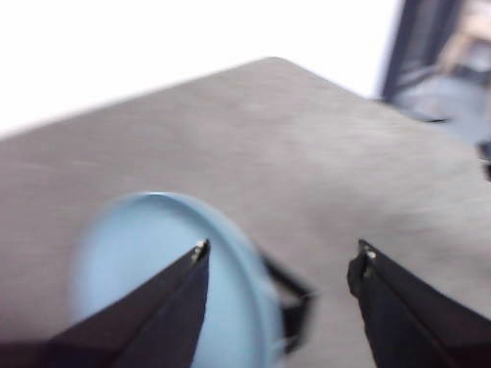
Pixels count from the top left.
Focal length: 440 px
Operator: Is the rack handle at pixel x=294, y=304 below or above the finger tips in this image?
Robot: In the image, the rack handle at pixel x=294, y=304 is below the finger tips.
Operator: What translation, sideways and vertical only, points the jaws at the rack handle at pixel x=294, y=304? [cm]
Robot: Just 1.1 cm right and 20.0 cm down.
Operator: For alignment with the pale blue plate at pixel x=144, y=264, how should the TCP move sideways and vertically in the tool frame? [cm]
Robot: 11.8 cm left and 14.0 cm down should do it.
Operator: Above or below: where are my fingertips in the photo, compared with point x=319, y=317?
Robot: The fingertips appear above point x=319, y=317 in the photo.
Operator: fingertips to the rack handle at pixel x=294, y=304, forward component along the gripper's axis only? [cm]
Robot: Around 23.6 cm forward.
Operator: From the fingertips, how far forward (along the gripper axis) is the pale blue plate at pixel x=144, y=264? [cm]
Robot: Approximately 21.3 cm.
